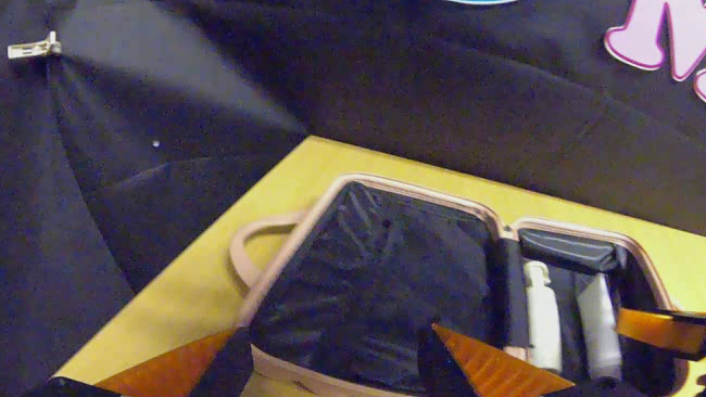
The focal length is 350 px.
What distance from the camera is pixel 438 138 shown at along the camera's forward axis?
57.9cm

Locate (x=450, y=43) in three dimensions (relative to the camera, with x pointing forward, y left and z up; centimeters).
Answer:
(43.5, -13.7, 24.3)

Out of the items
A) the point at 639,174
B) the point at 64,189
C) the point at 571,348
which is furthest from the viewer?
the point at 639,174

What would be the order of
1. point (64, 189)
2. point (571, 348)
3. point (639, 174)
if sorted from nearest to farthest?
point (571, 348)
point (64, 189)
point (639, 174)

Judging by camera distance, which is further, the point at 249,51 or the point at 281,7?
the point at 249,51

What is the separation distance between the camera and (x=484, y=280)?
35.7cm

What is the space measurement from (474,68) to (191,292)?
19.58 inches

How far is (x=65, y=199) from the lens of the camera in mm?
420

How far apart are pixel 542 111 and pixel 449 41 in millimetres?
191

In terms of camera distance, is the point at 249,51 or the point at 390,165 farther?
the point at 390,165

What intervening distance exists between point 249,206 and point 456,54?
390mm

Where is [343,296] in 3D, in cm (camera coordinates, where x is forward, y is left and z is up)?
(32.9, 0.9, -10.8)

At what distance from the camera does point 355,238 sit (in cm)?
40.1

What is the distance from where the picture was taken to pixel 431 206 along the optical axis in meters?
0.46

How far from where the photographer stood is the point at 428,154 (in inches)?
24.13

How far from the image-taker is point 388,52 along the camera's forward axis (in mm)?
473

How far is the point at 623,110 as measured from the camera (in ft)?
1.38

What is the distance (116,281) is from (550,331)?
2.176ft

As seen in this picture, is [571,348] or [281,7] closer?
[571,348]

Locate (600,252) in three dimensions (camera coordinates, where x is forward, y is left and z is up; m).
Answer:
(0.409, -0.354, -0.094)

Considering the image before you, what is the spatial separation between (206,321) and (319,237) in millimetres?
164

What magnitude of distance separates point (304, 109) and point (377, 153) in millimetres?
169

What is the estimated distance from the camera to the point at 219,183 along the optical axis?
0.63 m
